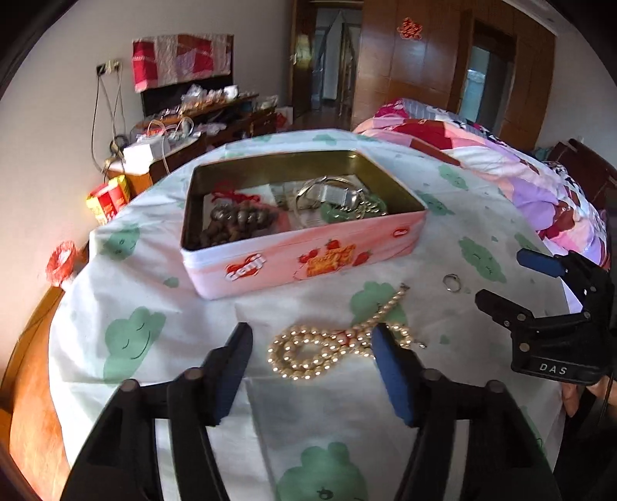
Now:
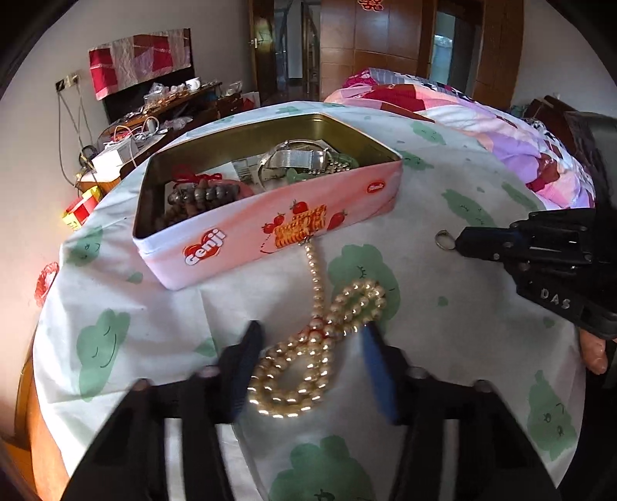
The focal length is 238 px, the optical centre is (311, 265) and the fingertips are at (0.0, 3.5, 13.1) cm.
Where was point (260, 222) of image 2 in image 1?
[297, 253]
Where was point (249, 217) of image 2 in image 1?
[289, 248]
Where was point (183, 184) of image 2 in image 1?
[221, 199]
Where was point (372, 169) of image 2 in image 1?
[399, 217]
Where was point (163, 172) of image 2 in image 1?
[204, 185]
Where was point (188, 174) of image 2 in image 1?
[227, 190]
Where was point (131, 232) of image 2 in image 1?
[175, 241]
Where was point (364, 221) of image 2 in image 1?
[386, 261]
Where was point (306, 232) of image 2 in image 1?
[334, 266]
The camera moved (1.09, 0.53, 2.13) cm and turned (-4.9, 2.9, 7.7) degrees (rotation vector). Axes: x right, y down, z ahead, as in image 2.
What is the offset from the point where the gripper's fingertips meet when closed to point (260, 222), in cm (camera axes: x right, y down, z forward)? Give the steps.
Match in image 1: (297, 253)
Lens distortion: small
Without the rotation = (297, 253) rotated by (4.9, -2.9, -7.7) degrees = (282, 235)
Parallax in x = 282 - 260 = 22 px
Pixels from centre = 282 - 311 = -29 px
Depth = (focal length * move right - pixels from centre * move ahead) / parallax = (238 * 1.09 - (-29) * 2.13) / 22 = (259.42 - (-61.77)) / 22 = 321.19 / 22 = 14.6 cm
Right of the camera = (x - centre x) * depth / focal length = (260 - 311) * 14.6 / 238 = -3.1 cm
Down from the camera = (y - centre y) * depth / focal length = (222 - 265) * 14.6 / 238 = -2.6 cm
From the fingertips = (right, down, depth) - fingertips = (-3.1, -2.6, 14.6) - (0.0, 3.5, 13.1) = (-3.1, -6.1, 1.5) cm
Between the fingers? no
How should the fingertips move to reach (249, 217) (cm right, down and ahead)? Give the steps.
Match in image 1: (289, 248)
Lens distortion: too large to triangulate
Depth by eye ~ 13.0 cm
Right of the camera ~ -3.5 cm
Down from the camera ~ -2.8 cm
From the fingertips = (right, down, depth) - fingertips = (-3.5, -2.8, 13.0) - (0.0, 3.5, 13.1) = (-3.5, -6.3, -0.1) cm
Between the fingers? no
